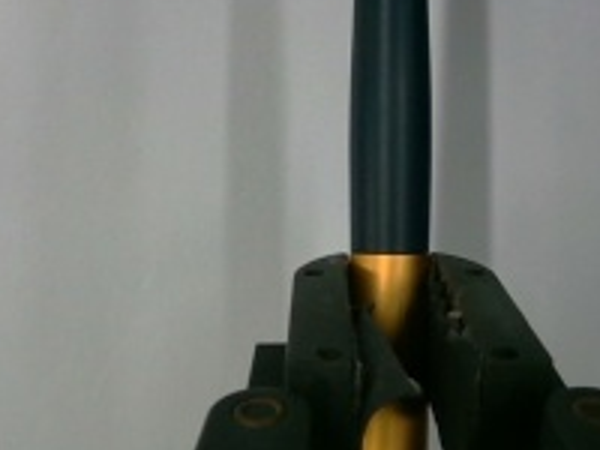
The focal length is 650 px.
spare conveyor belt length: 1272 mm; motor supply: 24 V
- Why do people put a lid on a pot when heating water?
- A lid traps heat and steam, so the water boils faster and uses less energy.
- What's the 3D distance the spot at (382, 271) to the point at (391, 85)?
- About 2.6 cm.
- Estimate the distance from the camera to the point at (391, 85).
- About 9.1 cm.
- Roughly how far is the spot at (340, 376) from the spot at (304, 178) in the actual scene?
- About 9.9 cm.
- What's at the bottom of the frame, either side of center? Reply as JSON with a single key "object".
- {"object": "black gripper jaws"}
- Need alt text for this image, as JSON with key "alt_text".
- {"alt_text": "Black gripper jaws holding an upright rod with a dark upper part and a gold-colored lower part, against a pale grey background"}
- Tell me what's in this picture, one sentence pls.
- A black two-jaw gripper is holding an upright dark and gold-colored rod in front of a plain light grey background with soft vertical shadows.
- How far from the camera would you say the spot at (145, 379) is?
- About 16.8 cm.
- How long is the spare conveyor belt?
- The spare conveyor belt is 1272 mm long.
